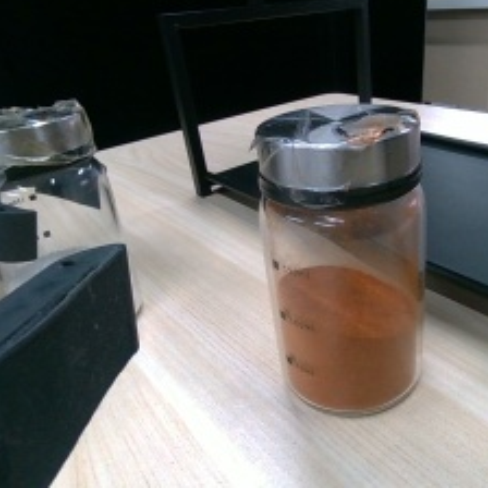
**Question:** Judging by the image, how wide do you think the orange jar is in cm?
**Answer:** ~6.0cm

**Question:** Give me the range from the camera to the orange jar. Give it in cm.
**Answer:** ~16.2cm

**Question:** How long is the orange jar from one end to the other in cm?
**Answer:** ~12.4cm

